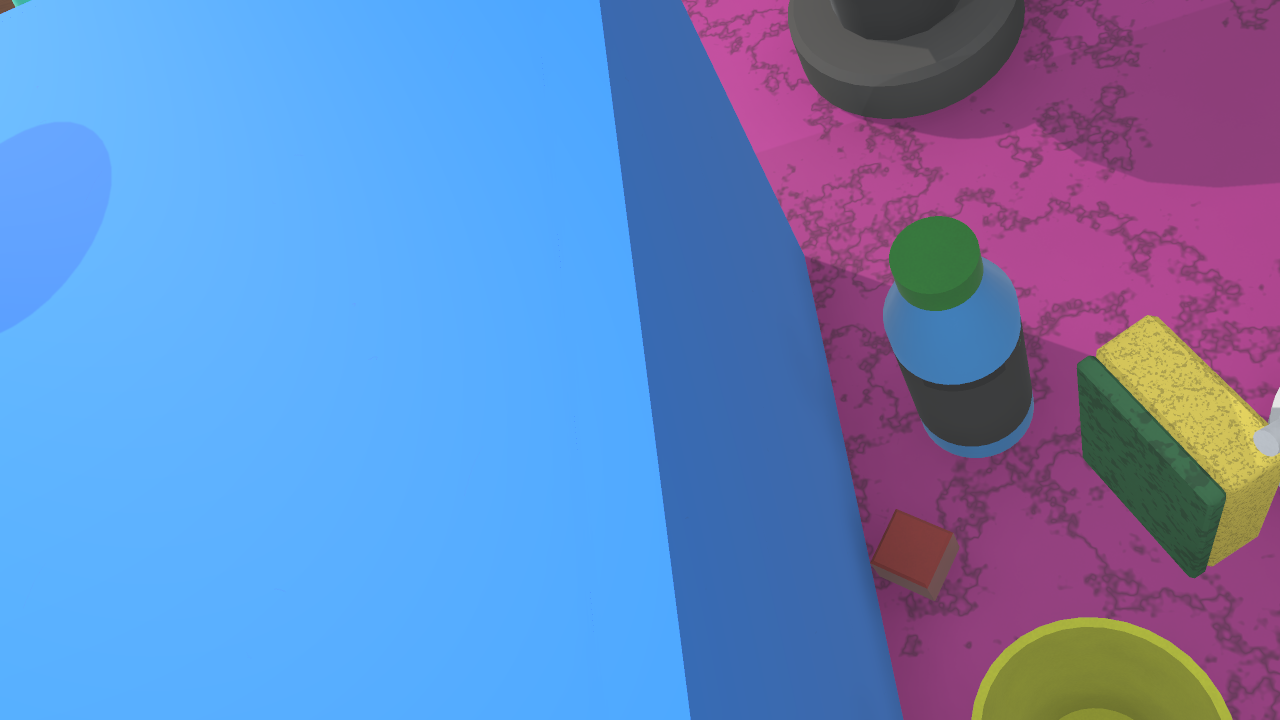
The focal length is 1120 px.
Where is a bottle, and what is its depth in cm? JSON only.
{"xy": [958, 339], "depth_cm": 39.3}
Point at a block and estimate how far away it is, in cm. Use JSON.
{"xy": [915, 554], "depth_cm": 45.2}
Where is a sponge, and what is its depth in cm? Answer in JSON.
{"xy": [1175, 444], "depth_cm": 31.4}
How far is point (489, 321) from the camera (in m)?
0.25
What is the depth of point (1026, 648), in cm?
35.4
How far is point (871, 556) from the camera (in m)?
0.48
